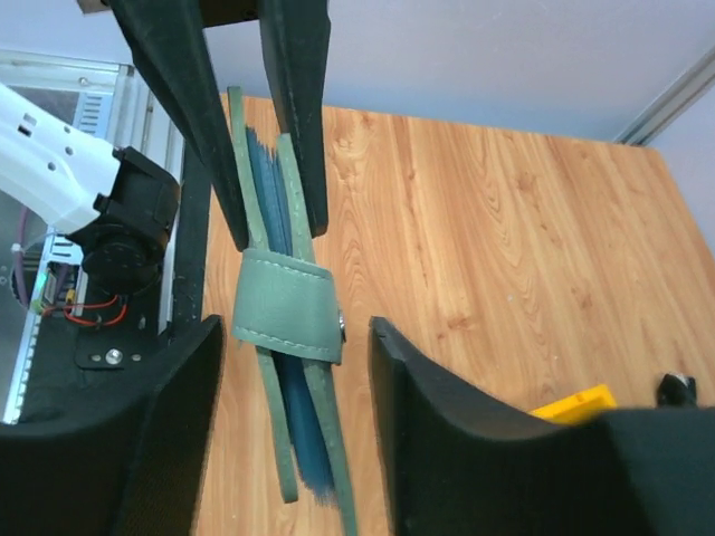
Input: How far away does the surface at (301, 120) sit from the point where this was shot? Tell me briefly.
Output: 12.1 centimetres, roughly.
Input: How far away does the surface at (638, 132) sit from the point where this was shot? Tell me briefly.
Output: 82.0 centimetres, roughly.
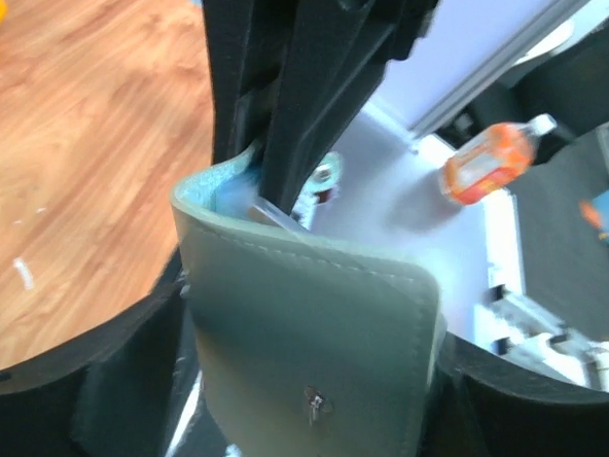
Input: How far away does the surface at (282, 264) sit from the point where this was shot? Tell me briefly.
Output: 8.1 centimetres, roughly.
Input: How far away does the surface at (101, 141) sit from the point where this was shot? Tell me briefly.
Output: 51.1 centimetres, roughly.
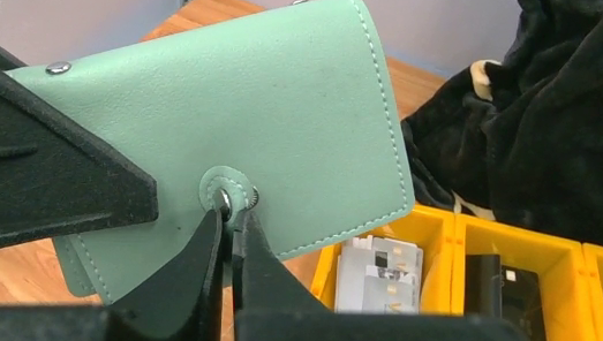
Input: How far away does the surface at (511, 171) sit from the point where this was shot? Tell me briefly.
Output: 49.9 centimetres, roughly.
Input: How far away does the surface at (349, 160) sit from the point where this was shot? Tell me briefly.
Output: 15.1 centimetres, roughly.
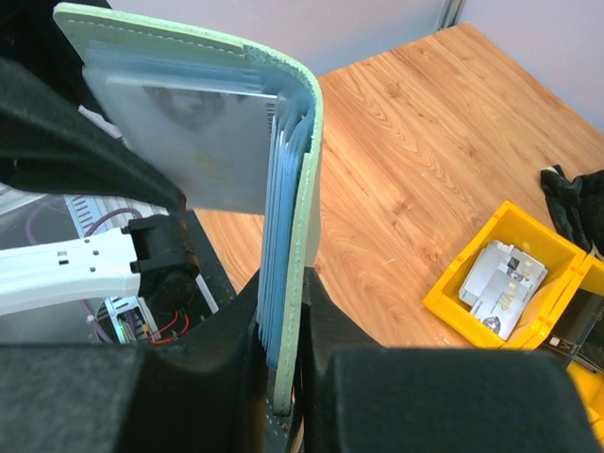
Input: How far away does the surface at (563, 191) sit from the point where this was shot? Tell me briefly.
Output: 61.6 centimetres, roughly.
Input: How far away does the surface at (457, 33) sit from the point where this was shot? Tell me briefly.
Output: 85.3 centimetres, roughly.
